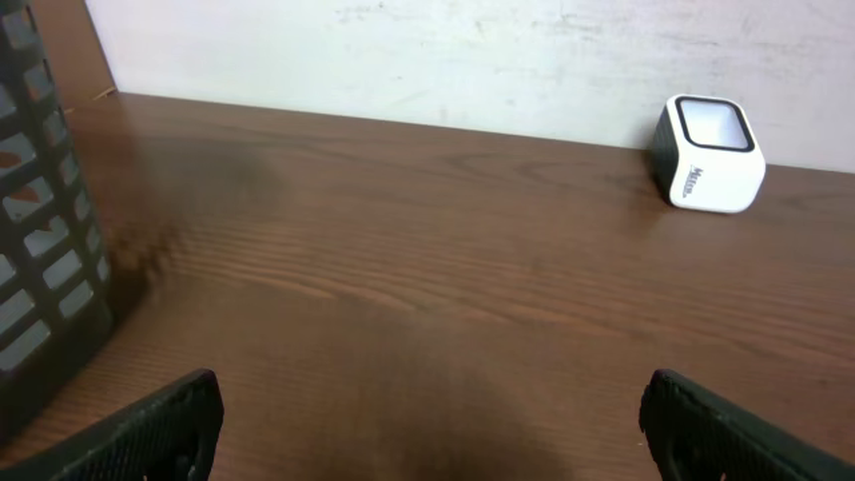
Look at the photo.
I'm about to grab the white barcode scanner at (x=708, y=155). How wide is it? 115mm
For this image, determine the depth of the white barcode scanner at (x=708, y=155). 434mm
